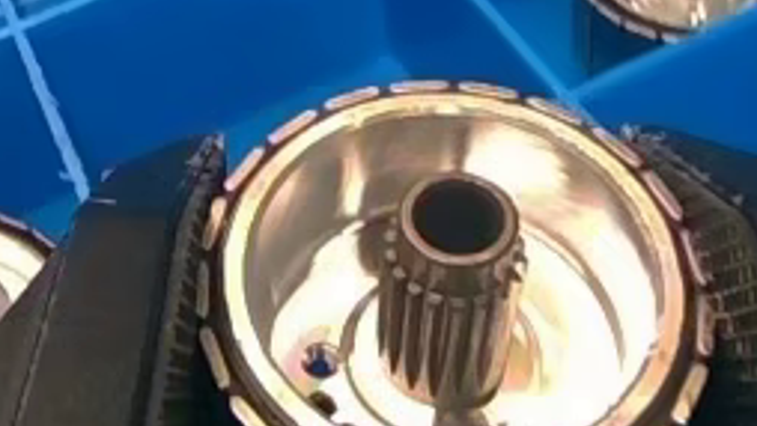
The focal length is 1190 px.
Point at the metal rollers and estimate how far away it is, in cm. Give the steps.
Location: (445, 353)
Opposite edges: (204, 357), (704, 357)
Span in pixels = 704 - 204 = 500 px
Real span ≈ 3.4 cm
Depth = focal length · real span / span in pixels = 1190 · 3.4 / 500 = 8.1 cm
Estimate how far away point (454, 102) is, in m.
0.093
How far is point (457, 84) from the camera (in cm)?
9.5
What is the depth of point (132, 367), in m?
0.070
